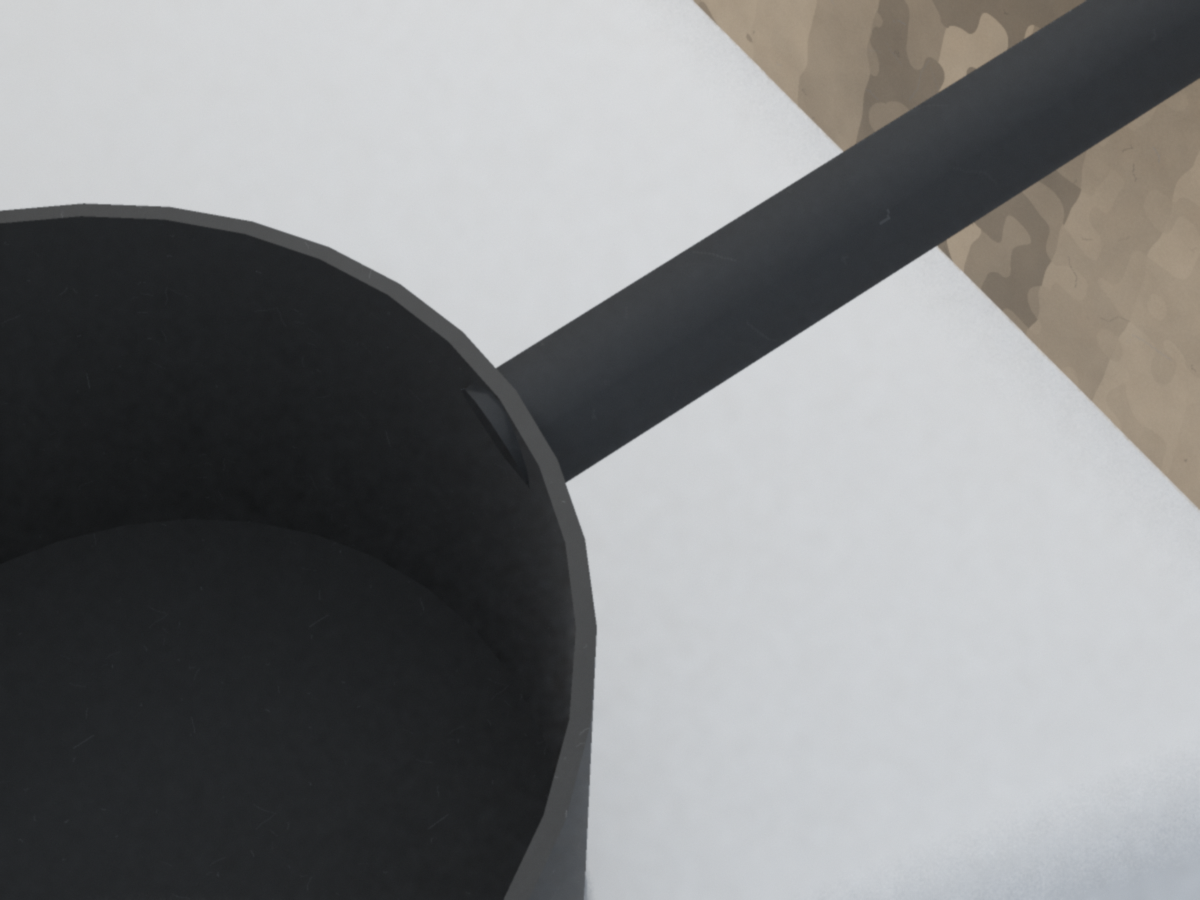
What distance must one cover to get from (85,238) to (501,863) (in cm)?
13.6

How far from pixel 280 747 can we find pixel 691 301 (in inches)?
5.02

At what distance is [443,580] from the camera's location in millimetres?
336

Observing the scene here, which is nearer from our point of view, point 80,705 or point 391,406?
point 391,406

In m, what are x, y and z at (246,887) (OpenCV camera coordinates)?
(-0.065, 0.081, 0.309)

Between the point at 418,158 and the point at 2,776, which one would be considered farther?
the point at 418,158

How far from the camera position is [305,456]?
0.33 m

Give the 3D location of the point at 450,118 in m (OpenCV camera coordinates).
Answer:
(-0.039, -0.086, 0.431)

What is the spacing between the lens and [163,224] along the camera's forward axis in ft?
0.93

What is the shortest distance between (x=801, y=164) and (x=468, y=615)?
0.16 m

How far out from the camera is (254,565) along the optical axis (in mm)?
349

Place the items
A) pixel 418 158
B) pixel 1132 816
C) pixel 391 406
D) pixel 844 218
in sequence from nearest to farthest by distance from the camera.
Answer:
pixel 844 218, pixel 391 406, pixel 1132 816, pixel 418 158

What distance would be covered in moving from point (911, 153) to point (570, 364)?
66 mm

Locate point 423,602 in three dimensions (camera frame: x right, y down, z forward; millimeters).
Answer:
(-36, 31, 344)

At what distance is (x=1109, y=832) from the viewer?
0.32 metres

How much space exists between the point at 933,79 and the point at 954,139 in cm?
28.0

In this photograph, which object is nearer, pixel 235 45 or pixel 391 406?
pixel 391 406

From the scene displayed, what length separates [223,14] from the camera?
1.492ft

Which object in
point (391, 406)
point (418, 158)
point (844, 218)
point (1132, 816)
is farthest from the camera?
point (418, 158)

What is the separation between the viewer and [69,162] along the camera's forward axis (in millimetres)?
423

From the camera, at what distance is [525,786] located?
32.0 centimetres

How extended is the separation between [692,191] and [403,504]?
5.26 inches

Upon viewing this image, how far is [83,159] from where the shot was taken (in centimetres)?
42.3
